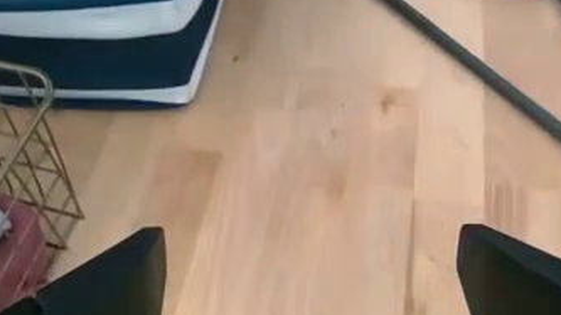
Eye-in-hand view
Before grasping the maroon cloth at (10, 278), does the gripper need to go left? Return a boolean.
true
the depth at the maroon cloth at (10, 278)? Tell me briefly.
Estimated at 337 mm.
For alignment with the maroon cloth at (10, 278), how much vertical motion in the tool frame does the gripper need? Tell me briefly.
Move 135 mm down.
